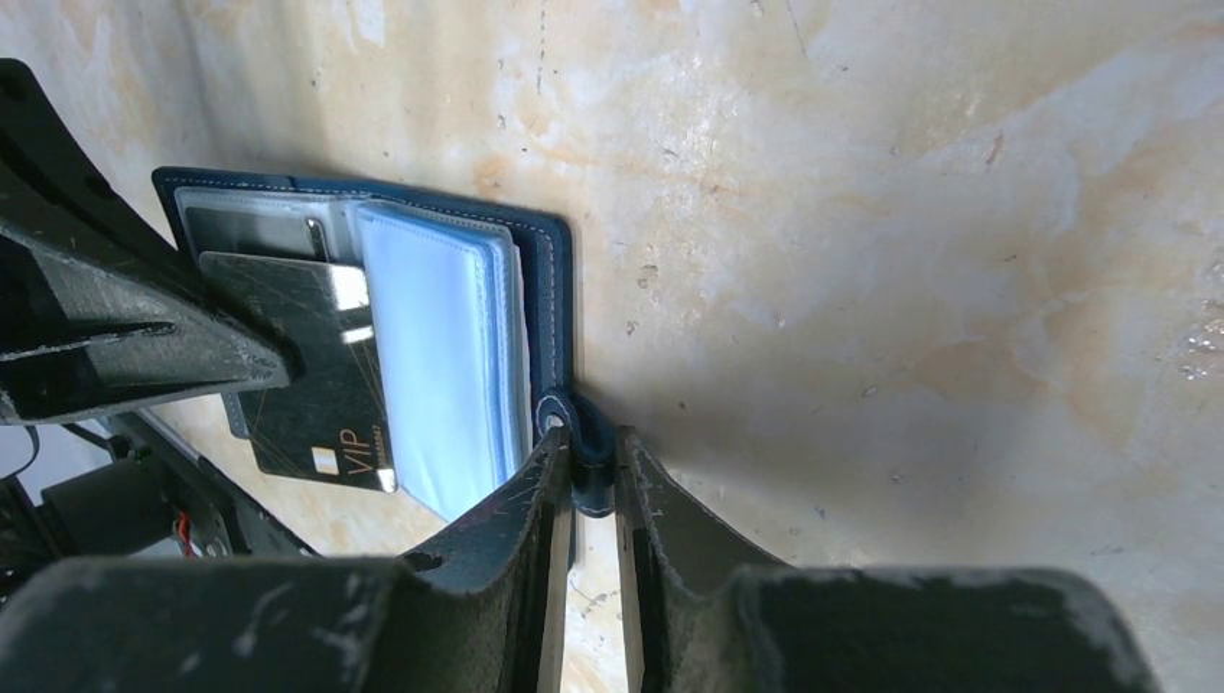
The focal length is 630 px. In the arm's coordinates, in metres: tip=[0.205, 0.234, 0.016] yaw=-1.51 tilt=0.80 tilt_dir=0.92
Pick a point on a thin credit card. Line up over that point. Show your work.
Thin credit card: pixel (316, 422)
Spot straight below the gripper: (595, 436)
Gap right in the picture ≈ -0.112 m
Gap up in the picture ≈ -0.028 m, after correcting for the viewing angle (in raw pixels, the point is above the landing spot)
Picture right, in the arm's axes = (cos(yaw), sin(yaw)) = (cos(-1.51), sin(-1.51)) = (0.061, -0.998)
Picture up, in the arm's axes = (-sin(yaw), cos(yaw)) = (0.998, 0.061)
Move = gap right * picture right + gap up * picture up = -0.112 * (0.061, -0.998) + (-0.028) * (0.998, 0.061) = (-0.035, 0.110) m
New position = tip + move = (0.205, 0.234) + (-0.035, 0.110) = (0.170, 0.344) m
Distance to move = sqrt((-0.035)^2 + 0.110^2) = 0.115 m
Lined up before moving (within 0.02 m)? 0.115 >= 0.02, so no
